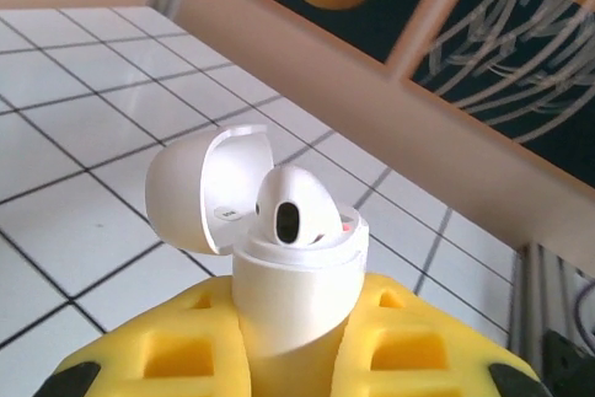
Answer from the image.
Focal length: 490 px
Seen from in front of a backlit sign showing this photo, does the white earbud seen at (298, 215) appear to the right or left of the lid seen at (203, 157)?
right
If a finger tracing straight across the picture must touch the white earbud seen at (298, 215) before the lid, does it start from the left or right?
right
